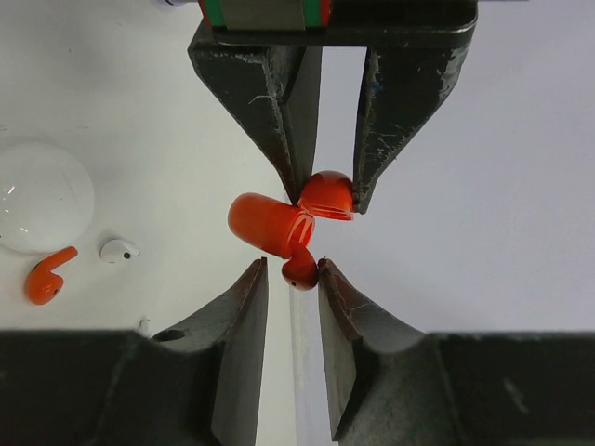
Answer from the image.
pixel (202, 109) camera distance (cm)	32
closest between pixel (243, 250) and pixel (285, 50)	pixel (285, 50)
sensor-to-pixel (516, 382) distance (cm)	3
